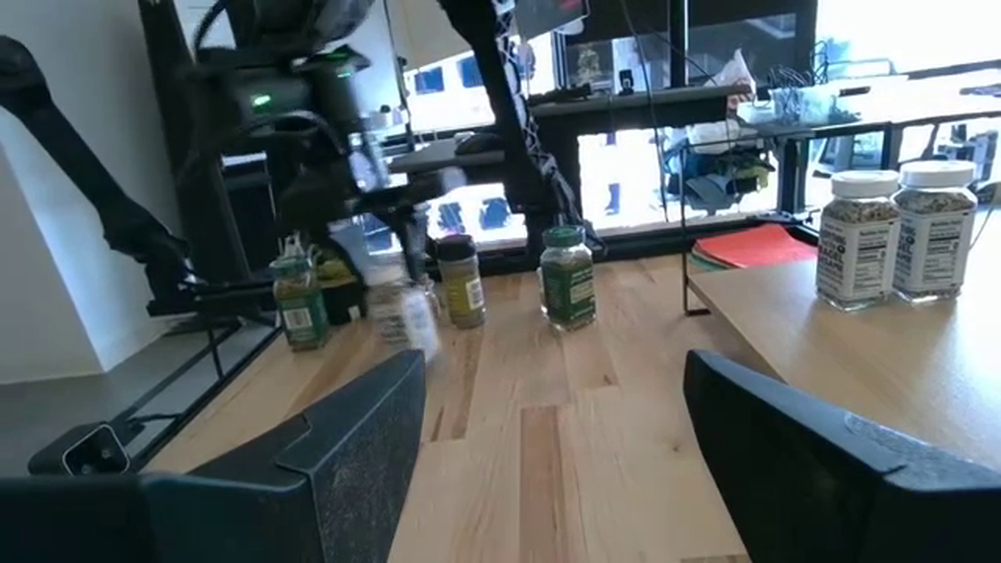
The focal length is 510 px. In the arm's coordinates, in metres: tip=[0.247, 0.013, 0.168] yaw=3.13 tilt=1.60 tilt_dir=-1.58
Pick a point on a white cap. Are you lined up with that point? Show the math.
White cap: at (929, 172)
Where the gripper would land if lowered straight down: below the image
Gap right in the image ~ 0.308 m
Gap up in the image ~ 0.295 m
Image right, in the arm's axes = (cos(yaw), sin(yaw)) = (cos(3.13), sin(3.13)) = (-1.000, 0.012)
Image up, in the arm's axes = (-sin(yaw), cos(yaw)) = (-0.012, -1.000)
Move = gap right * image right + gap up * image up = 0.308 * (-1.000, 0.012) + 0.295 * (-0.012, -1.000) = (-0.312, -0.291) m
Goal = tip + move = (0.247, 0.013) + (-0.312, -0.291) = (-0.065, -0.278) m
Distance to move = sqrt((-0.312)**2 + (-0.291)**2) = 0.427 m
Lined up (within 0.02 m)? 0.427 >= 0.02, so no
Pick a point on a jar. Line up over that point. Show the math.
Jar: at (936, 202)
Where the gripper would land if lowered straight down: below the image
Gap right in the image ~ 0.312 m
Gap up in the image ~ 0.290 m
Image right, in the arm's axes = (cos(yaw), sin(yaw)) = (cos(3.13), sin(3.13)) = (-1.000, 0.012)
Image up, in the arm's axes = (-sin(yaw), cos(yaw)) = (-0.012, -1.000)
Move = gap right * image right + gap up * image up = 0.312 * (-1.000, 0.012) + 0.290 * (-0.012, -1.000) = (-0.315, -0.286) m
Goal = tip + move = (0.247, 0.013) + (-0.315, -0.286) = (-0.068, -0.273) m
Distance to move = sqrt((-0.315)**2 + (-0.286)**2) = 0.425 m
Lined up already (within 0.02 m)? 0.425 >= 0.02, so no
